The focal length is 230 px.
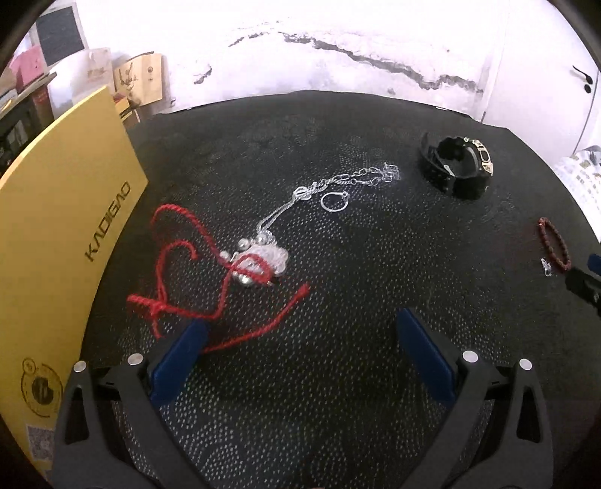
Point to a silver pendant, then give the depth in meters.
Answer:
[263,259], 0.126 meters

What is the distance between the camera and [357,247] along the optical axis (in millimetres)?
140

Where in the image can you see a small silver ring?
(334, 201)

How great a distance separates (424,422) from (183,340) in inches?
4.80

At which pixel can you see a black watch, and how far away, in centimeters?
[456,167], 17.5 centimeters

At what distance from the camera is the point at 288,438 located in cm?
7.8

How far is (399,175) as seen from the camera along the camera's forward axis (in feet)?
0.60

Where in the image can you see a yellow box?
[56,244]

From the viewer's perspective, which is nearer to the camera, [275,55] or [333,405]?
[333,405]

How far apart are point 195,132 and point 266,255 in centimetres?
21.5

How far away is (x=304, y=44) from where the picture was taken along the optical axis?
985mm

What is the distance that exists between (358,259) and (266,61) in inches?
57.45

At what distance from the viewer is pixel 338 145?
0.693 feet

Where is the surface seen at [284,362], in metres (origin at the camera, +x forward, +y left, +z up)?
(0.101, 0.008, -0.057)

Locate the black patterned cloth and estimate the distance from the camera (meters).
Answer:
(337,376), 0.097 meters

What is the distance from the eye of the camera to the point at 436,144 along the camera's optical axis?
177mm

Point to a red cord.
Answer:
(161, 307)

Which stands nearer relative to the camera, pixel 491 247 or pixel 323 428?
pixel 323 428

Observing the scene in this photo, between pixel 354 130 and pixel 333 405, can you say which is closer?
pixel 333 405

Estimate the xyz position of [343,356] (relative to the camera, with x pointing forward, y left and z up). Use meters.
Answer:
(0.102, -0.021, -0.055)

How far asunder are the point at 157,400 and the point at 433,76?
1.87m

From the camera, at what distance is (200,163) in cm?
19.9

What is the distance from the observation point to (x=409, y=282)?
0.12m
